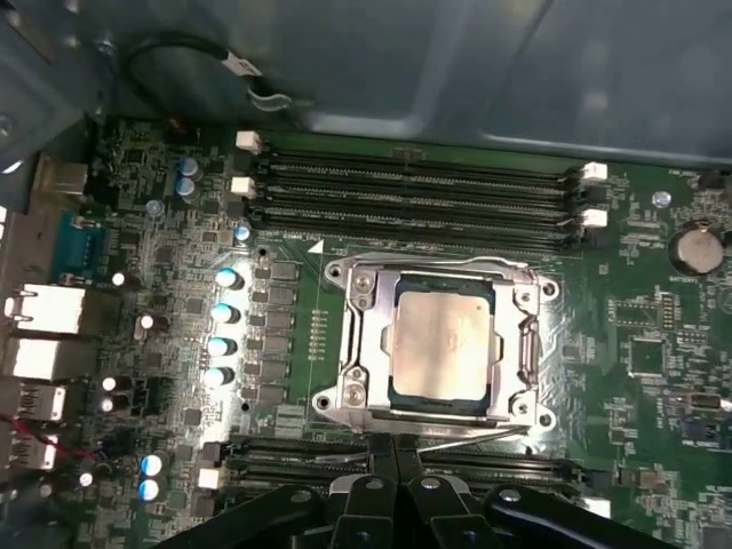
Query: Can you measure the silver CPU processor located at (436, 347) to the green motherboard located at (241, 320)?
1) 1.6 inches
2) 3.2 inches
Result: 2
